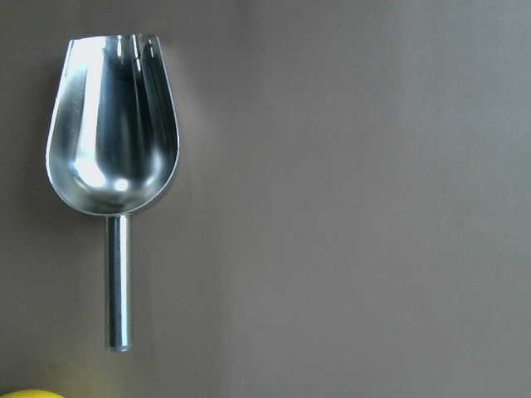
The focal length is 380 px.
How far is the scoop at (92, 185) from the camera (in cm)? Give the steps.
True span ≈ 7.7 cm
Opposite edges: (49, 177), (158, 197)
Apparent span = √((158 − 49)² + (197 − 177)²) = 111 px
Distance = focal length × true span ÷ apparent span = 380 × 7.7 ÷ 111 = 26.4 cm
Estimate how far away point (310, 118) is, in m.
0.306
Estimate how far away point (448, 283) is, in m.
0.311
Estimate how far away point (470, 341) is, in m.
0.313
